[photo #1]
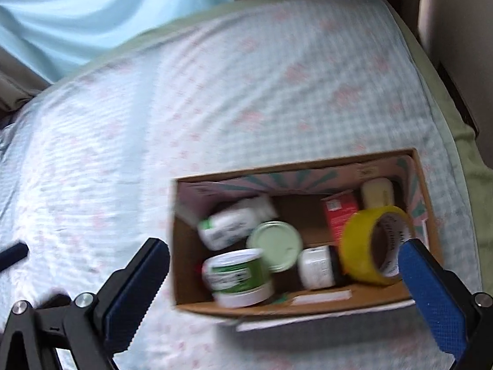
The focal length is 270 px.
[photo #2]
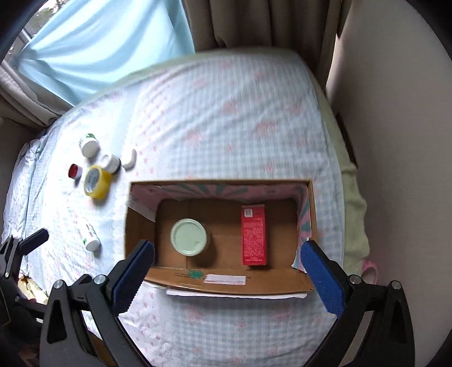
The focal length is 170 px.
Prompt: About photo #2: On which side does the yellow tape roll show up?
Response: Left

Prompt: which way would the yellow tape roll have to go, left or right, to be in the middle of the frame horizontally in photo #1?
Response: Left

